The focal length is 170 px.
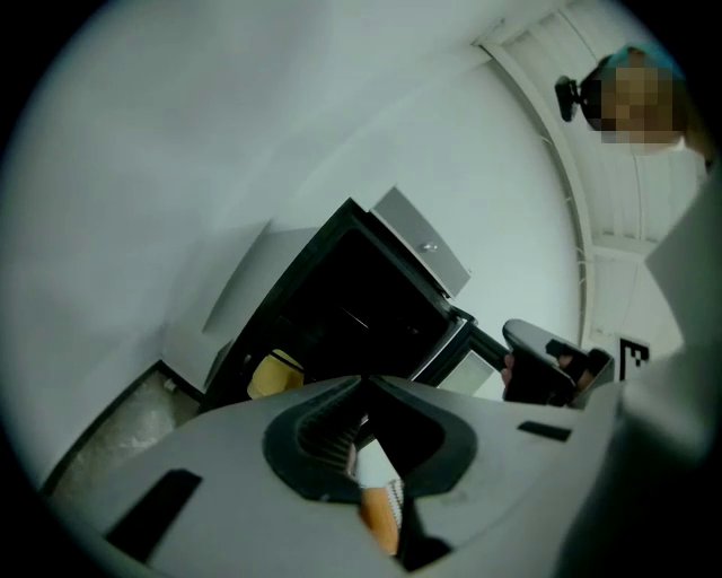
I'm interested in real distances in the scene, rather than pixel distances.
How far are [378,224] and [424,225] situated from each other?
3.28 inches

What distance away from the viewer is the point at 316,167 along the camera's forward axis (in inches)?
19.34

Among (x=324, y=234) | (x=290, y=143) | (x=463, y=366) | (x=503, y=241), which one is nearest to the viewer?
(x=324, y=234)

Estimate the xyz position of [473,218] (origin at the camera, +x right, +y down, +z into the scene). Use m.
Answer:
(0.526, -0.338, 0.688)

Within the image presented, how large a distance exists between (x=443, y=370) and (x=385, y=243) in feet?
0.939

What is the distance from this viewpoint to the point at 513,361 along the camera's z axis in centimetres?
16.8

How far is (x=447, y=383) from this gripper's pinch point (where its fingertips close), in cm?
31.6

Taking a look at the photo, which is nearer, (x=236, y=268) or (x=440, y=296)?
(x=440, y=296)

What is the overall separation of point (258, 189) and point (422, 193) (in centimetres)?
60.2

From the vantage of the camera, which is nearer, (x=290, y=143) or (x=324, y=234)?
(x=324, y=234)

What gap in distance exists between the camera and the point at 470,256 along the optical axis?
2.347 feet

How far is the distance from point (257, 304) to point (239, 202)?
1.208 feet

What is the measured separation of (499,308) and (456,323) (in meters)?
0.760

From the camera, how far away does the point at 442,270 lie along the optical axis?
306mm

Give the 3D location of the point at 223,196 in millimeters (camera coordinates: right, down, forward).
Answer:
(-411, -277, 388)

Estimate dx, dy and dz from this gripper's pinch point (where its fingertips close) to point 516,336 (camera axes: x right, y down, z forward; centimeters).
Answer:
(18.3, 0.5, 5.5)

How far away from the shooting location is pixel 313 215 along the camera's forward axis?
556 mm

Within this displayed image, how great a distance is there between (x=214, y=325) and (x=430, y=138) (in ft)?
3.918

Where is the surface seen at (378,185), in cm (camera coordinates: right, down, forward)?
(6.1, -38.6, 57.2)

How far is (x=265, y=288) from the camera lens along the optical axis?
588 millimetres

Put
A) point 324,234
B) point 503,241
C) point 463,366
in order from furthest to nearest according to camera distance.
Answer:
point 503,241
point 463,366
point 324,234

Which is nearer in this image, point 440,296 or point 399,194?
point 399,194

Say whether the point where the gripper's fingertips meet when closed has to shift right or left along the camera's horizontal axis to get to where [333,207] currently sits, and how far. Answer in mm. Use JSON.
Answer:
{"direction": "left", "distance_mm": 109}

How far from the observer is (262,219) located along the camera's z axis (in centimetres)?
48.2

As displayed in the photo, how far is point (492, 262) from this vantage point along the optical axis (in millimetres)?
758

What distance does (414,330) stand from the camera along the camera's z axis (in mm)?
407

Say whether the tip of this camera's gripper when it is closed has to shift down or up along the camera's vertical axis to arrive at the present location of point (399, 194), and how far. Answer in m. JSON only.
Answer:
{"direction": "up", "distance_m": 0.214}
